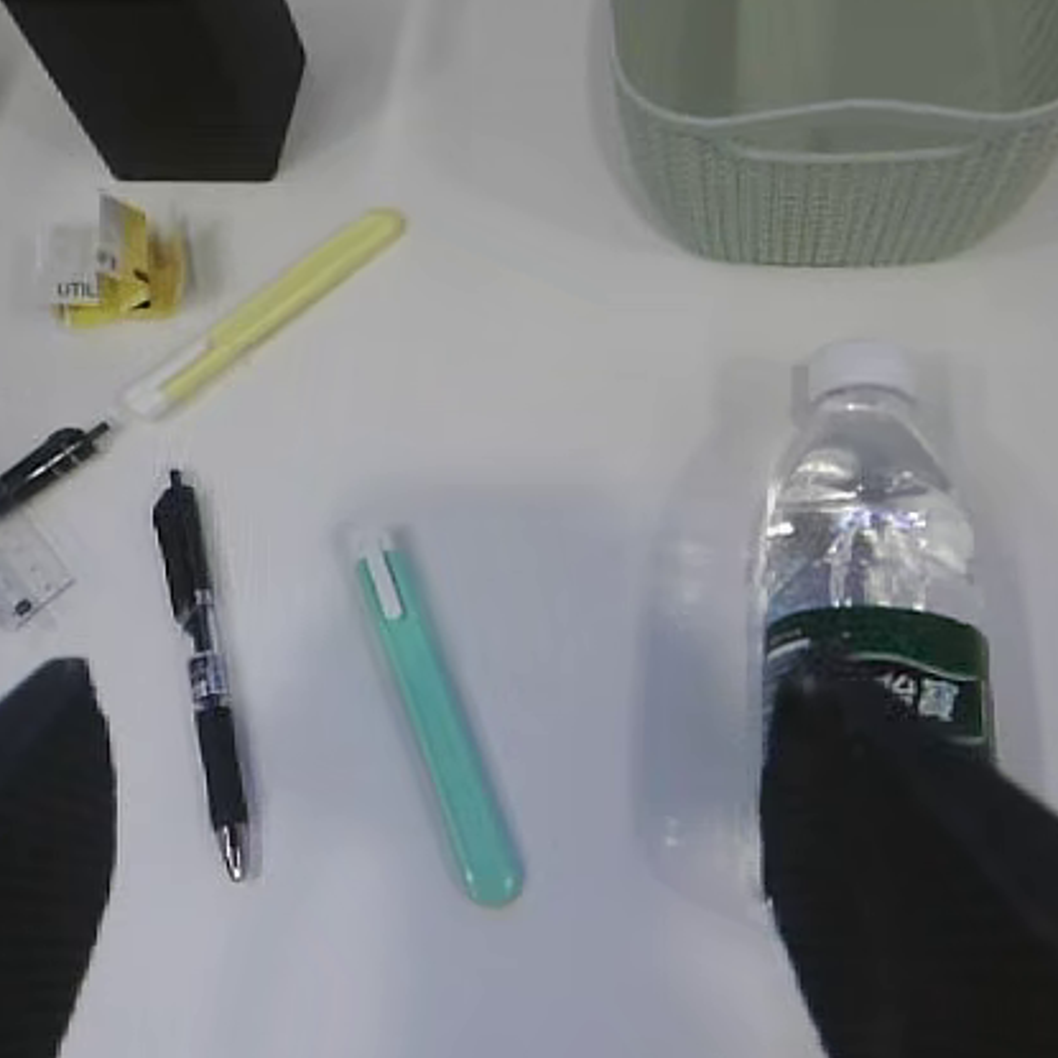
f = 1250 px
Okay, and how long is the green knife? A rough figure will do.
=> It measures roughly 5 in.
